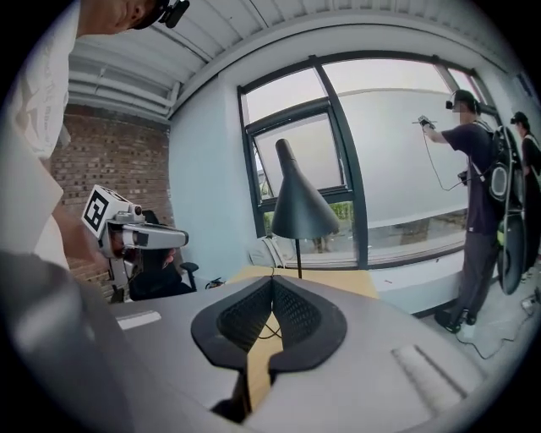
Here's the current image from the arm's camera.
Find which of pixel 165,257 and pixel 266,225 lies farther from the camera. pixel 266,225
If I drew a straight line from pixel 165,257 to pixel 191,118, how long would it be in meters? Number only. 1.749
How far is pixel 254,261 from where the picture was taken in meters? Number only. 1.004
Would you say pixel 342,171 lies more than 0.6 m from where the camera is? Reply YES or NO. YES
